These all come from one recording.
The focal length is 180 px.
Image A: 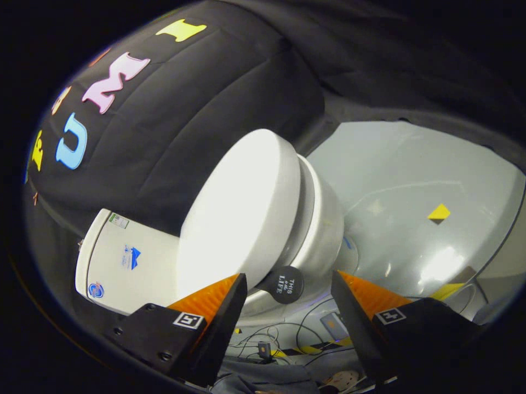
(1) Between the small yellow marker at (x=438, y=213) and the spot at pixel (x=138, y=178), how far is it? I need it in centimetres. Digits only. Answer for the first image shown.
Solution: 107.5
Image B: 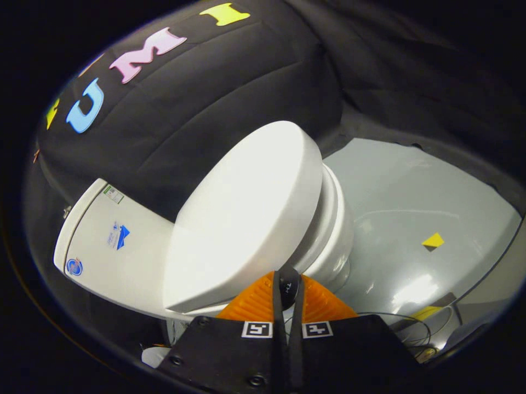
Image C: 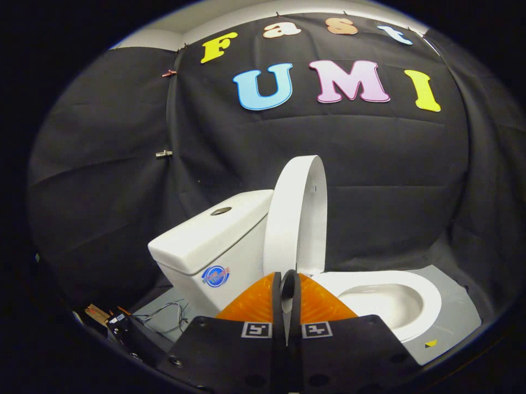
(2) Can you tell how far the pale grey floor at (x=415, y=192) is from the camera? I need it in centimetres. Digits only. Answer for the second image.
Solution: 40.5
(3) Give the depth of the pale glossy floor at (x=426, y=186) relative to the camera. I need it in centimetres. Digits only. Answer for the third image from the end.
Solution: 33.2
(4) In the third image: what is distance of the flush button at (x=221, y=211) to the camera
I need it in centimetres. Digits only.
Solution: 35.1
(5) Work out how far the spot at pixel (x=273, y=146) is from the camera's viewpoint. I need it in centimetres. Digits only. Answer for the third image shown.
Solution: 75.1
